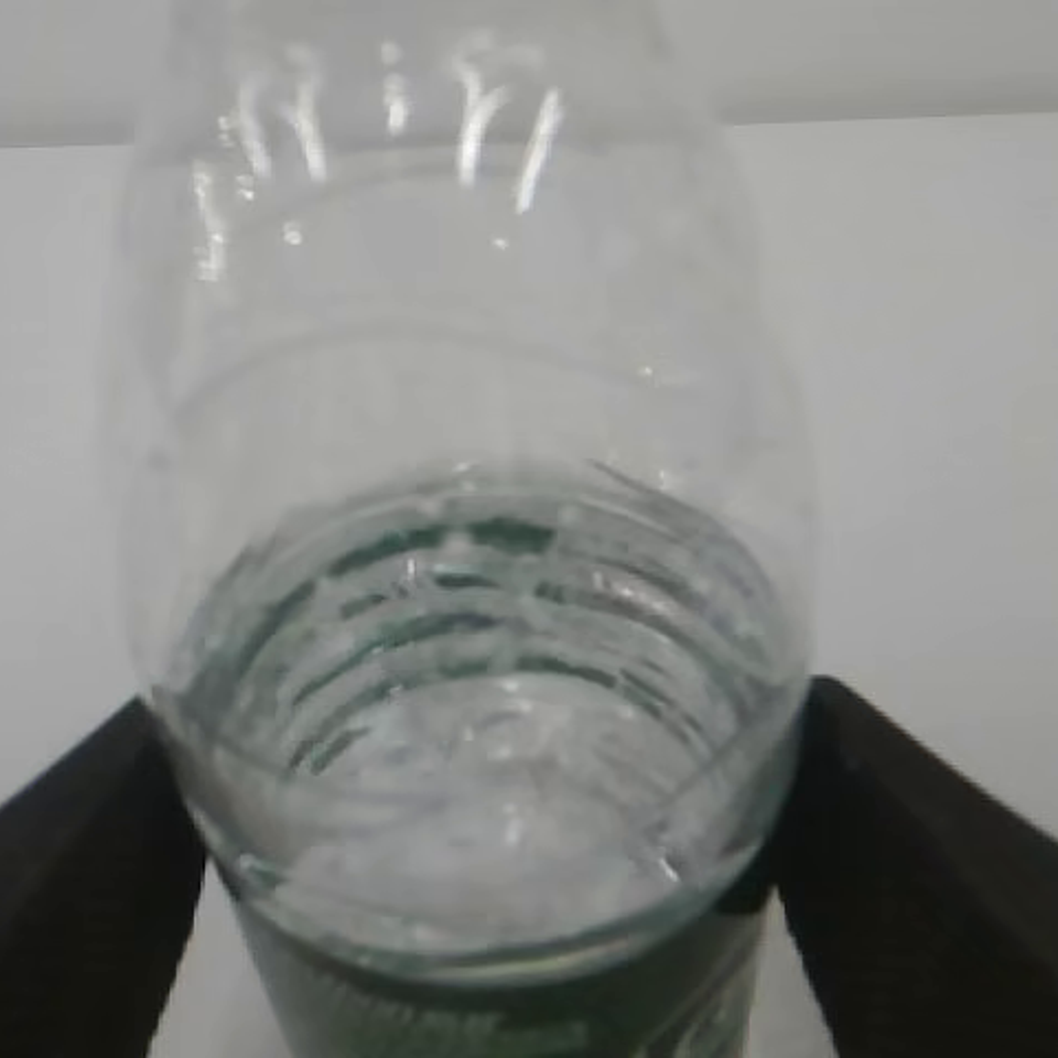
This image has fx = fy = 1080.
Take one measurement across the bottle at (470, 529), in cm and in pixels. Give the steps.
Actual size: about 15.9 cm
Endpoints: (122, 529), (810, 529)
Size in pixels = 810 - 122 = 688 px
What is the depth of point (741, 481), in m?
0.254
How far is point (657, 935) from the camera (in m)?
0.092
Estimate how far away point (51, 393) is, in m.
0.304
